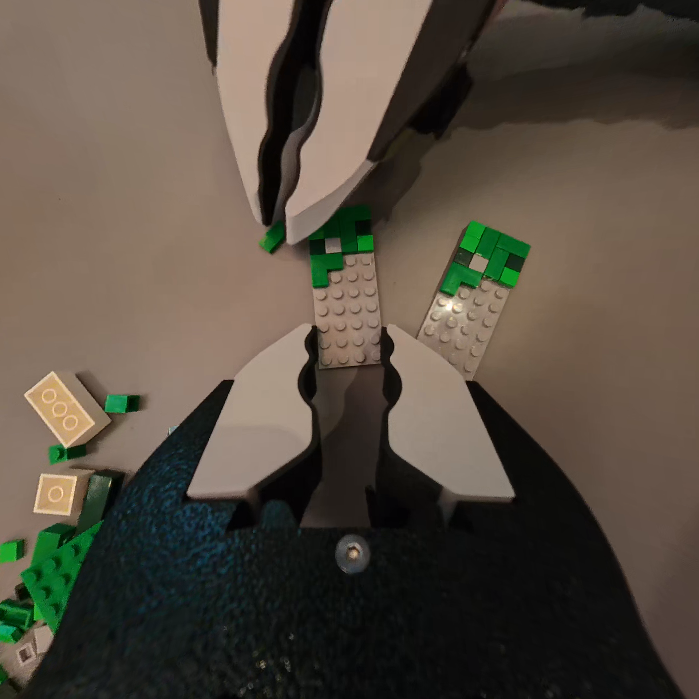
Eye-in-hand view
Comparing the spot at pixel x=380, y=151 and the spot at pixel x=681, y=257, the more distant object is the spot at pixel x=681, y=257.
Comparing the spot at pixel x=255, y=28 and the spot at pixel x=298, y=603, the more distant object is the spot at pixel x=255, y=28.
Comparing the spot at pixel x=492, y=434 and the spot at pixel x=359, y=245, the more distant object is the spot at pixel x=359, y=245.
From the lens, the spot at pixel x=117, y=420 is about 5.6 inches away.
